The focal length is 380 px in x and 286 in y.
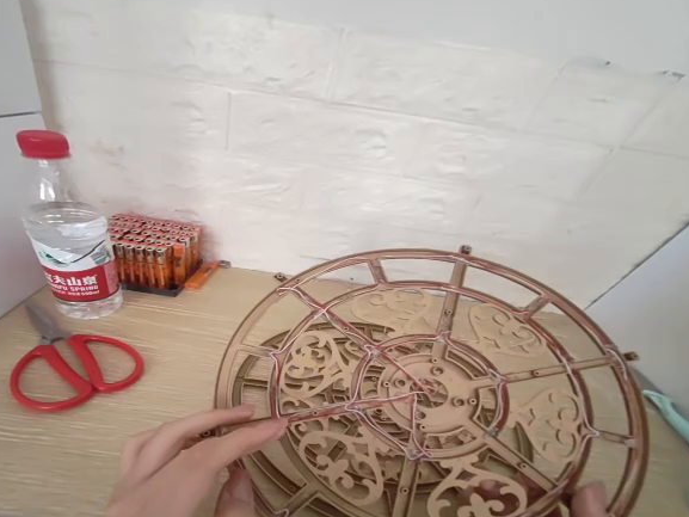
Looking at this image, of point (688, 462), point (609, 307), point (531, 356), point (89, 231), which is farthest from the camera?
point (609, 307)

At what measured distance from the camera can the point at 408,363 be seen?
243mm

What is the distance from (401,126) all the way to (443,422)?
1.227 ft

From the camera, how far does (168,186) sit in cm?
45.8

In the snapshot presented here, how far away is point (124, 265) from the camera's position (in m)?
0.40

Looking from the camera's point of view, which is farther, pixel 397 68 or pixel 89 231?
pixel 397 68

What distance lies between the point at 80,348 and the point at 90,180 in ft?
0.94

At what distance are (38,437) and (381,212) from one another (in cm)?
44.6

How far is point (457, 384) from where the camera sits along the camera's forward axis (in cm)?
24.0

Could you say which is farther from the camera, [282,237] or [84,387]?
[282,237]

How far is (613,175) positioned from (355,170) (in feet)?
0.91

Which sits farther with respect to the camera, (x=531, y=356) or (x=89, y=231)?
(x=89, y=231)

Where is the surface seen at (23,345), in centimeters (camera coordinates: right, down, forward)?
(-29.8, 10.5, 29.9)

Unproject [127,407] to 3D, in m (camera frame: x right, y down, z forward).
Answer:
(-0.176, 0.161, 0.266)

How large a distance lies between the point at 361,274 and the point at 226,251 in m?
0.20

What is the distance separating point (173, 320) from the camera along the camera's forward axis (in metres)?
0.38

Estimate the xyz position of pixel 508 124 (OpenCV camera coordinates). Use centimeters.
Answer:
(16.0, -17.5, 43.8)

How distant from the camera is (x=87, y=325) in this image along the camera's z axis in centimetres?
34.5

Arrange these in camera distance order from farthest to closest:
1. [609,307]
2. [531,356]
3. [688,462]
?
[609,307] → [688,462] → [531,356]

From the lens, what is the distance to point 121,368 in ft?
0.98

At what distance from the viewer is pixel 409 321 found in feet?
0.85

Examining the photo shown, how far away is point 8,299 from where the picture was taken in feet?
1.13

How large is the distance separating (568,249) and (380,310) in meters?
0.38
